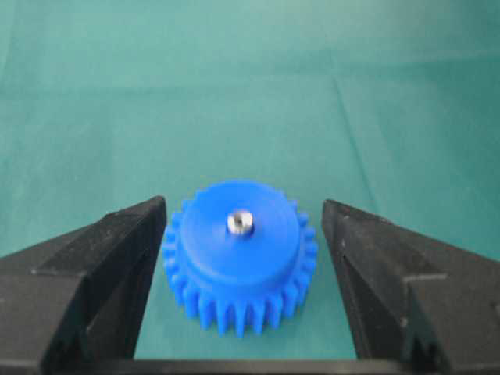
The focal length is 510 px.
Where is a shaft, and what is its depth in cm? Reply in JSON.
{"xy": [240, 223], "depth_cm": 24.5}
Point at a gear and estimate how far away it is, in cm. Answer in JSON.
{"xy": [238, 258], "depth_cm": 23.9}
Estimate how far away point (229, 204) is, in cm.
25.7
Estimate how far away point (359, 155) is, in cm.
33.4
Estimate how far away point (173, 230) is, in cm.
26.1
